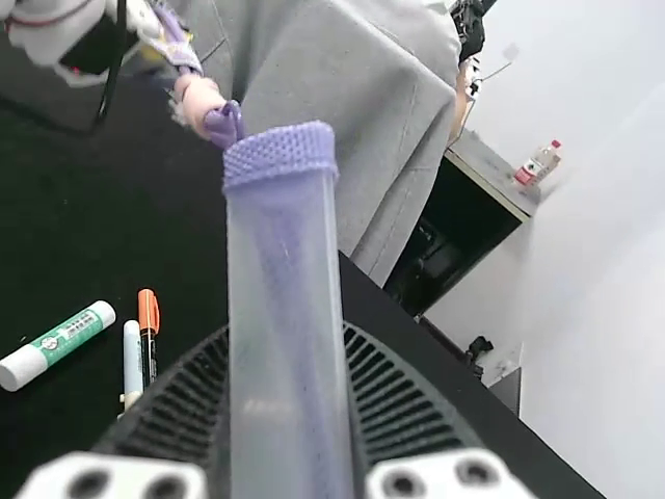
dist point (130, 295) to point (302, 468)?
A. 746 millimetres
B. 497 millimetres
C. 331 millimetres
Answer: C
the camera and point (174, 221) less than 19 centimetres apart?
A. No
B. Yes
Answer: A
